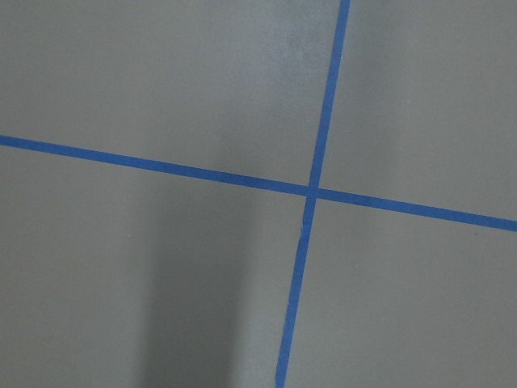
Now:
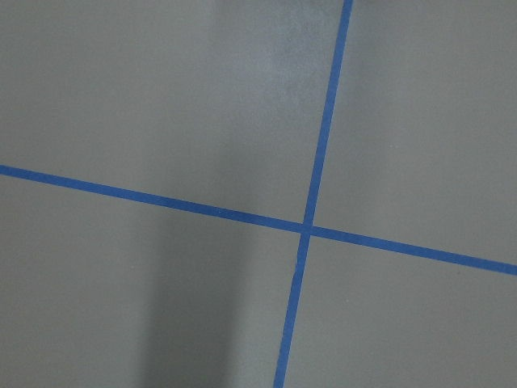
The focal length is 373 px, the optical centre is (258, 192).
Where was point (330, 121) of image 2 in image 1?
[336, 76]
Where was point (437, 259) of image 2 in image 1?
[452, 220]
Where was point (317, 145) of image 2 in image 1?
[322, 102]
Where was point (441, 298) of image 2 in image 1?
[457, 262]
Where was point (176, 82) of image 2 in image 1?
[171, 39]
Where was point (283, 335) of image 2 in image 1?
[290, 303]
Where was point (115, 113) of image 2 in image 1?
[108, 75]
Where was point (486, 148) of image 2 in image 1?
[506, 100]
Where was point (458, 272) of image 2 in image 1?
[475, 234]
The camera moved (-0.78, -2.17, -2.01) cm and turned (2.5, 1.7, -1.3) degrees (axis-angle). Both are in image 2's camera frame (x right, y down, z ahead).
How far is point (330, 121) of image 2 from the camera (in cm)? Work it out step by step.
In image 1: (336, 76)
Lens distortion: small
With the camera's turn undone = (336, 76) rotated by (-2.5, -1.7, 1.3) degrees = (326, 96)
Shift in y = 96 - 121 = -25 px
Pixels from centre = 96 - 192 = -96 px
Depth = (focal length * move down - pixels from centre * move ahead) / shift = (373 * (-2.17) - (-96) * (-2.01)) / (-25) = (-809.41 - 192.96) / (-25) = -1002.37 / (-25) = 40.1 cm
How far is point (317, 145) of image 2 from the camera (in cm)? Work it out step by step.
In image 1: (322, 102)
Lens distortion: small
With the camera's turn undone = (322, 102) rotated by (-2.5, -1.7, 1.3) degrees = (312, 121)
Shift in y = 121 - 145 = -24 px
Pixels from centre = 121 - 192 = -71 px
Depth = (focal length * move down - pixels from centre * move ahead) / shift = (373 * (-2.17) - (-71) * (-2.01)) / (-24) = (-809.41 - 142.71) / (-24) = -952.12 / (-24) = 39.7 cm
